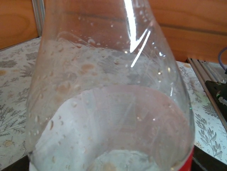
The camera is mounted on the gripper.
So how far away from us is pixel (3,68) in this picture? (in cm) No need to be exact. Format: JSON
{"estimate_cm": 40}
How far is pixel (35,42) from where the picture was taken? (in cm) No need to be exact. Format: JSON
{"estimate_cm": 60}
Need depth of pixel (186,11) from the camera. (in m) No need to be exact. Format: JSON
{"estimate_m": 0.54}
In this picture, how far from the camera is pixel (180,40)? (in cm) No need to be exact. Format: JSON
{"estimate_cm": 60}
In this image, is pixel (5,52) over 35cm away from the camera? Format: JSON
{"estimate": true}
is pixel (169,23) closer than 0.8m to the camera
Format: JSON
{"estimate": true}
